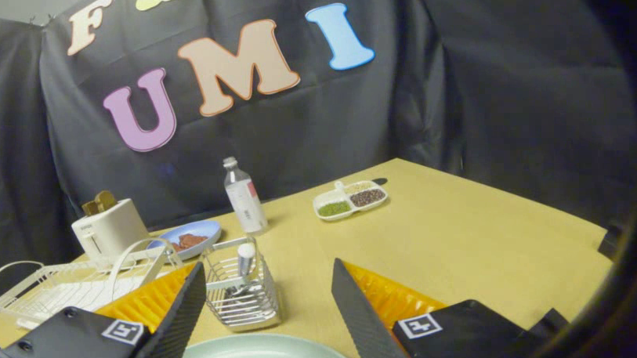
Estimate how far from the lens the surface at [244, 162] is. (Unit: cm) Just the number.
82.7
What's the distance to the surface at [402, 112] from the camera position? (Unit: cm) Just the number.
79.2
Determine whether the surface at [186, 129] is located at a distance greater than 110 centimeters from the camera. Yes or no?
No
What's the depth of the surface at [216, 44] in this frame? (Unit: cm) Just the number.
71.2
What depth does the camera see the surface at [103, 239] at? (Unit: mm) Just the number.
400
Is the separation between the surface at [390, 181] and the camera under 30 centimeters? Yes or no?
No
